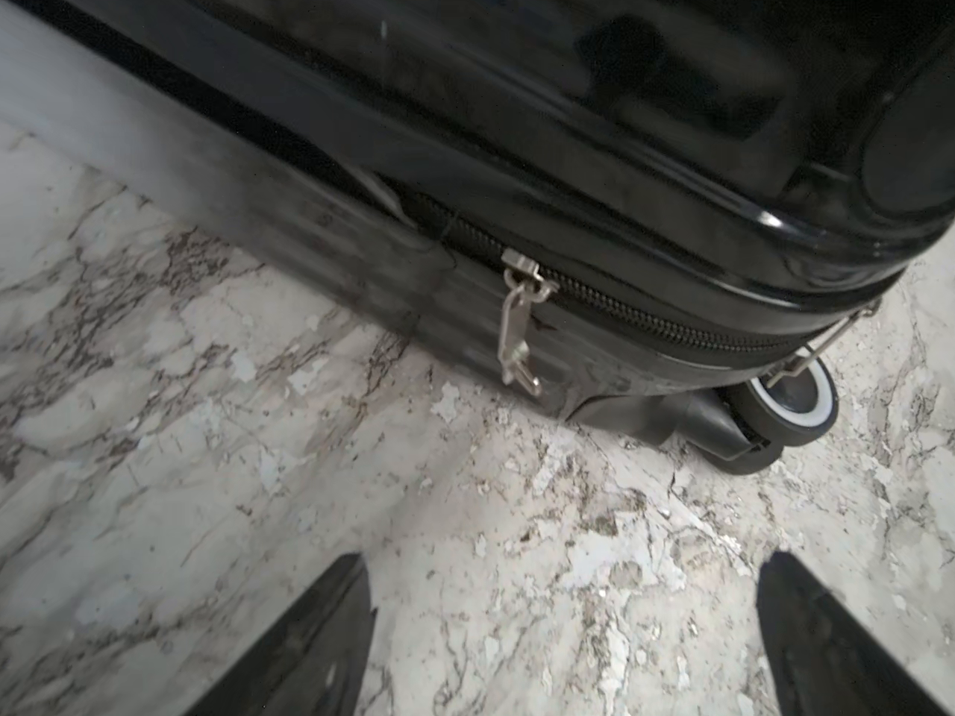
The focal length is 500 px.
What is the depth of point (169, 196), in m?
0.200
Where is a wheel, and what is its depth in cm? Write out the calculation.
Location: (789, 413)
Endpoints: (741, 423), (836, 394)
Size in pixels = sqrt((836 - 741)^2 + (423 - 394)^2) = 99 px
Actual size ≈ 4.4 cm
Depth = focal length * actual size / size in pixels = 500 * 4.4 / 99 = 22.2 cm
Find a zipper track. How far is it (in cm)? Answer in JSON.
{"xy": [461, 233], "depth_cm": 12.1}
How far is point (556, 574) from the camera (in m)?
0.204
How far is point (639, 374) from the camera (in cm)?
14.0
